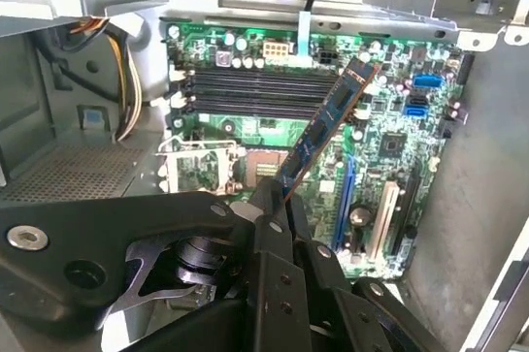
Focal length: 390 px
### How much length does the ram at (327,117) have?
~5 centimetres.

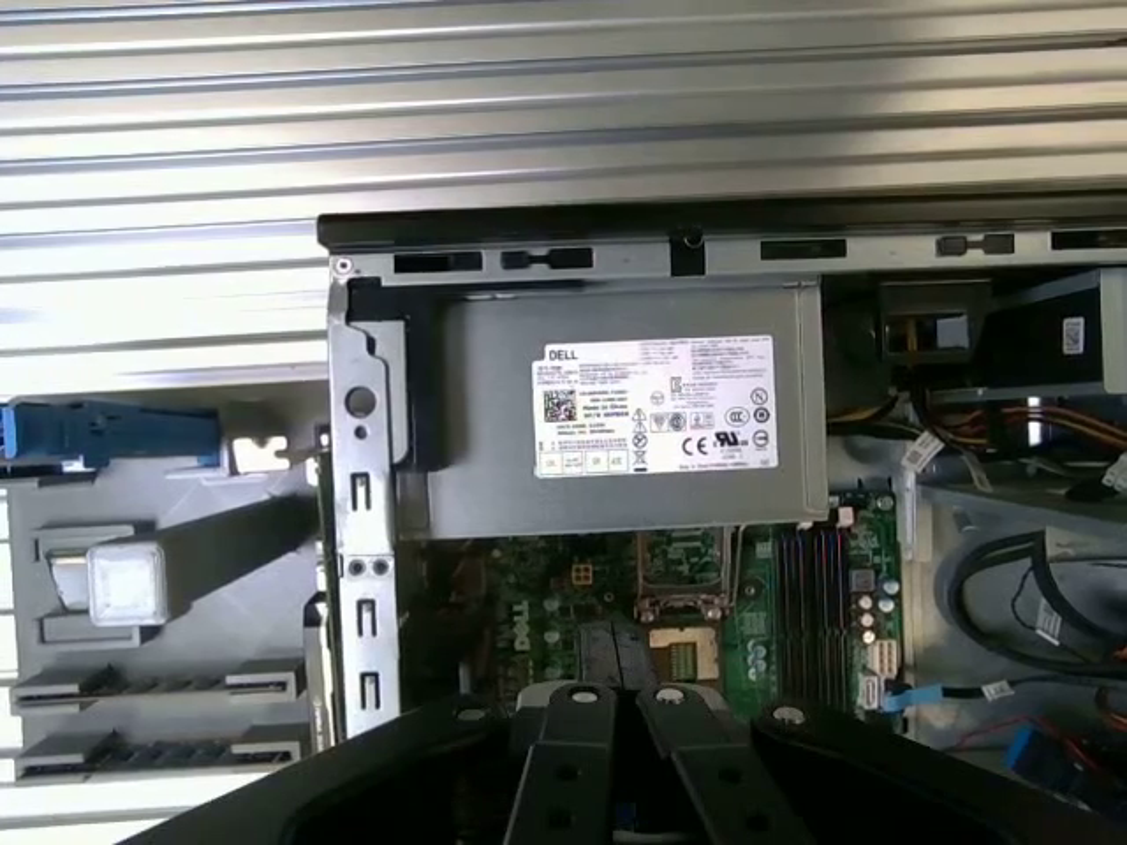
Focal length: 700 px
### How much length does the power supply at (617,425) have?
~12 centimetres.

